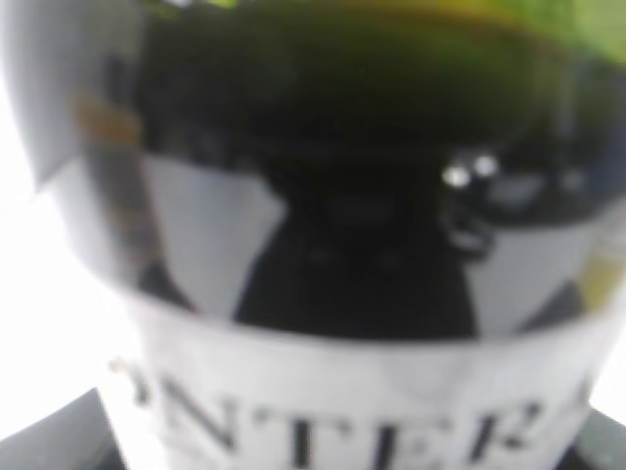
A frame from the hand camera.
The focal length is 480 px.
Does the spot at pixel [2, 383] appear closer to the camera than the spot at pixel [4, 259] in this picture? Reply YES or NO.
YES

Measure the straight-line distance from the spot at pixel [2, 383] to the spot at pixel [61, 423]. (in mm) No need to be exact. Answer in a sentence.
The 3D distance between the spot at pixel [2, 383] and the spot at pixel [61, 423] comes to 125 mm.

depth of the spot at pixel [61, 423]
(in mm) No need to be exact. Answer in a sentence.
Seen from the camera, the spot at pixel [61, 423] lies at a depth of 71 mm.

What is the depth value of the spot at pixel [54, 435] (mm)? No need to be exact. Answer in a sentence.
The depth at the spot at pixel [54, 435] is 68 mm.

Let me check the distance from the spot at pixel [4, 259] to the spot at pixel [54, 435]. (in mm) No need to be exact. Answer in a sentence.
A string stretched from the spot at pixel [4, 259] to the spot at pixel [54, 435] would measure 185 mm.

